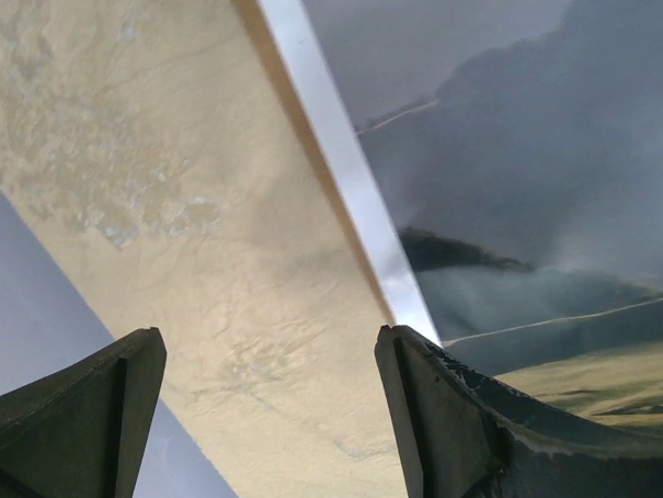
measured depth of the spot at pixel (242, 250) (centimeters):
19.8
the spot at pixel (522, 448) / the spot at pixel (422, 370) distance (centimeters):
5.1
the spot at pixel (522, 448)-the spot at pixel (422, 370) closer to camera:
spot at pixel (522, 448)
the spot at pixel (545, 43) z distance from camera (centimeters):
12.6
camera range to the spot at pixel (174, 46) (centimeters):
16.2
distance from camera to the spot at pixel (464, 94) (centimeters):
13.9
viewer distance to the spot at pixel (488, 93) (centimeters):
13.6
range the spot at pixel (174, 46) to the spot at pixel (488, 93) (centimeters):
10.6
